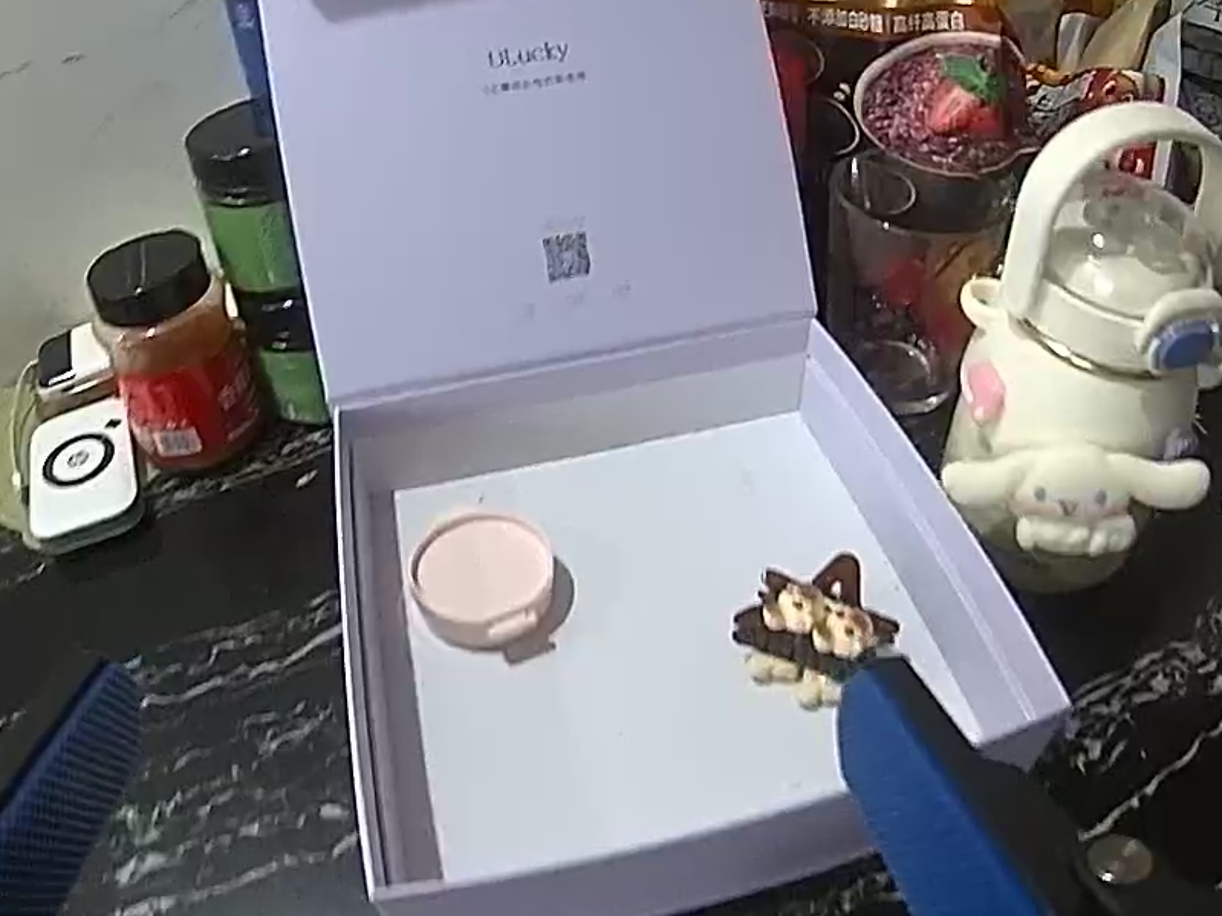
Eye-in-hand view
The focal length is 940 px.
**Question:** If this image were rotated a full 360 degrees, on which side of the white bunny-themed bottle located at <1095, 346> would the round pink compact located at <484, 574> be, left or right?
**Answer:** Left.

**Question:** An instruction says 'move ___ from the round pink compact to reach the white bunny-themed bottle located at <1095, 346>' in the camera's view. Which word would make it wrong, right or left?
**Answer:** Left.

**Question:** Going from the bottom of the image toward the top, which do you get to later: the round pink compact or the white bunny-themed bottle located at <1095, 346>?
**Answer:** The white bunny-themed bottle.

